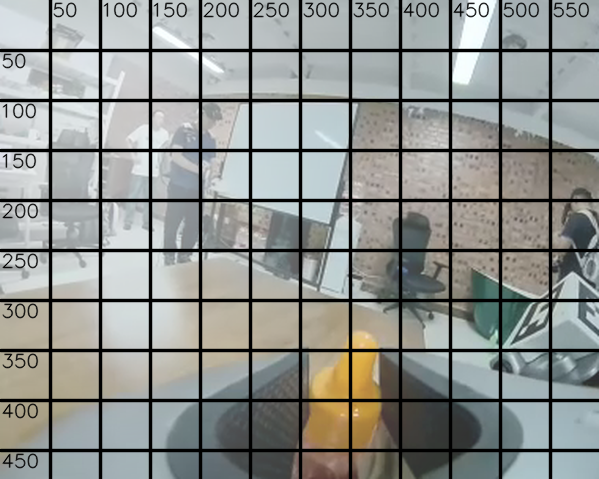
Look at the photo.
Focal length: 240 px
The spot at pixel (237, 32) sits 2.6 metres from the camera.
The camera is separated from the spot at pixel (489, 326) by 1.9 metres.
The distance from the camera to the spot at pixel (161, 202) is 4.4 metres.
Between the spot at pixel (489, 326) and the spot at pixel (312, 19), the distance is 3.8 metres.
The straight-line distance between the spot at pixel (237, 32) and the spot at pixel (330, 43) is 1.3 metres.
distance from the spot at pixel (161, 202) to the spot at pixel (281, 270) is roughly 3.1 metres
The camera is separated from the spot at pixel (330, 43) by 2.4 metres.
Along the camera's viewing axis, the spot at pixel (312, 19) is 2.1 metres out.
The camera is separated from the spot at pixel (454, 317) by 2.4 metres.
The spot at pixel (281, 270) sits 2.8 metres from the camera.
